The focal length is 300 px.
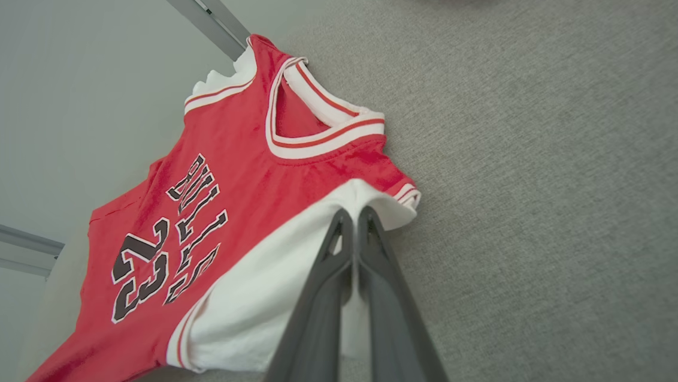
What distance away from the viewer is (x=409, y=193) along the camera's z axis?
6.38 inches

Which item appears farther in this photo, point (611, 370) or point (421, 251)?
point (421, 251)

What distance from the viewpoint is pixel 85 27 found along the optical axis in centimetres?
59.4

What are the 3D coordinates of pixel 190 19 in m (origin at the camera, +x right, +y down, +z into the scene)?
(-0.317, -0.367, 0.626)

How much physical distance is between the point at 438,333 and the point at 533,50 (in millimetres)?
169

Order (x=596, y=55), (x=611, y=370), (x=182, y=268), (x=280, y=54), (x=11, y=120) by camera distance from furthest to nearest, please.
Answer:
(x=11, y=120), (x=280, y=54), (x=182, y=268), (x=596, y=55), (x=611, y=370)

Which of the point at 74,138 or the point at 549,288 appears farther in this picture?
the point at 74,138

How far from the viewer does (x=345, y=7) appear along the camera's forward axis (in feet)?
1.057

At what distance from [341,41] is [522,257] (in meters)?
0.248

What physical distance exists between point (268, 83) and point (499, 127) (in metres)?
0.223

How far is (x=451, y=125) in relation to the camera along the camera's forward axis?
0.587ft

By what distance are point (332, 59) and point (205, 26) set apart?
0.517m

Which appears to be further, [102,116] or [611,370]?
[102,116]

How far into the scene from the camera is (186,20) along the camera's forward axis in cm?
62.6

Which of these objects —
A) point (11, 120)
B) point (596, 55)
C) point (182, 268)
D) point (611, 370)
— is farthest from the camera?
point (11, 120)

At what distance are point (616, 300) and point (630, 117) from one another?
8.4 centimetres

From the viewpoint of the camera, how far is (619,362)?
10.8 cm

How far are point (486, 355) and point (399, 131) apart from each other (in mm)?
135

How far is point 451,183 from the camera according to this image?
165 mm

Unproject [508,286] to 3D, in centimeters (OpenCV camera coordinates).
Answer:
(7.8, 4.4, 13.4)

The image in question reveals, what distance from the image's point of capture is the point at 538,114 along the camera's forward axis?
0.155 m

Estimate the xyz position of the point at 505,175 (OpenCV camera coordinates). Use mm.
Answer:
(86, -8, 152)

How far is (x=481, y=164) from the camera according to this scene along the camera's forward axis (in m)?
0.160
